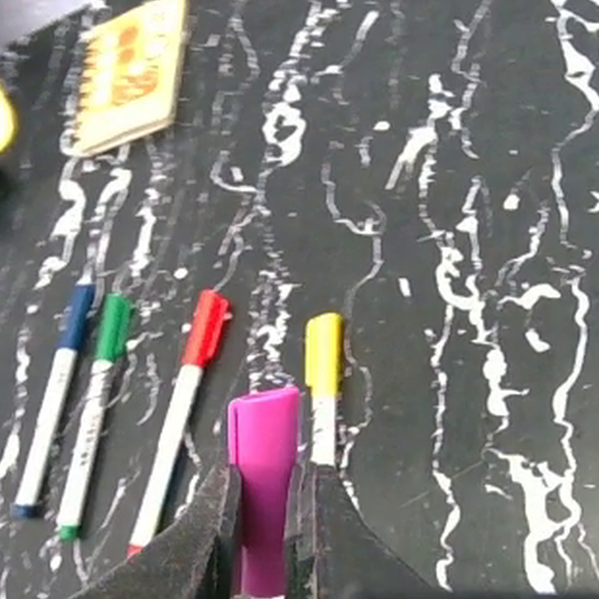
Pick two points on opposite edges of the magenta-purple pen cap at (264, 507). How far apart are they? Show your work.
True size ≈ 4.1 cm
Endpoints: (264, 393), (264, 596)
Size in the image = 596 − 393 = 203 px
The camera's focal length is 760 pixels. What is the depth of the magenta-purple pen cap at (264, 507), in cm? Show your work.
Depth = focal length × true size / size in the image = 760 × 4.1 / 203 = 15.3 cm
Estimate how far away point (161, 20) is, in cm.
50.1
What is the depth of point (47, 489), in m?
0.43
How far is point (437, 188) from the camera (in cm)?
35.6
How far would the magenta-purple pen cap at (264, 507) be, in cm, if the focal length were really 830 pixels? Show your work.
Depth = focal length × true size / size in the image = 830 × 4.1 / 203 = 16.8 cm
